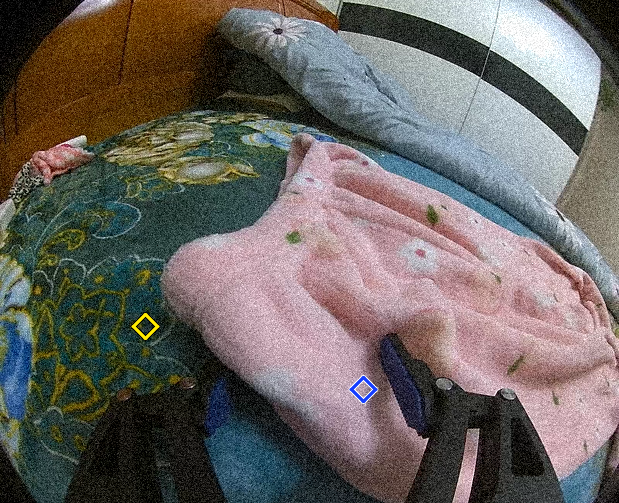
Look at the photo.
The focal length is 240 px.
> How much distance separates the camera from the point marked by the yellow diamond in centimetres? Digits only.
10.6
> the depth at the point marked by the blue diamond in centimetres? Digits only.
9.3
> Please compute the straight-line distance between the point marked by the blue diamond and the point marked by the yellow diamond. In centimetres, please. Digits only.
11.8
